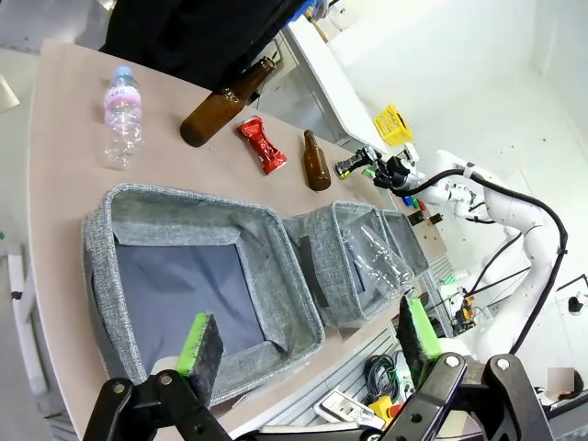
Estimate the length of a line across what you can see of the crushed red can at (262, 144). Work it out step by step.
Actual size ≈ 12.1 cm
Edges: (245, 119), (278, 168)
Apparent size = √((278 - 245)² + (168 - 119)²) = 59 px
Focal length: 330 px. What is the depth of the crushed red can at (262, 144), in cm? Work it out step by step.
Distance from the camera = focal length × actual size / apparent size = 330 × 12.1 / 59 = 67.7 cm
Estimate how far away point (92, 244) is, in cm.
28.8
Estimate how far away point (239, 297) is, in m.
0.465
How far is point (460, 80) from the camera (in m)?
2.706
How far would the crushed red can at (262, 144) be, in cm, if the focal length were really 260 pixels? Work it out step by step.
Distance from the camera = focal length × actual size / apparent size = 260 × 12.1 / 59 = 53.3 cm
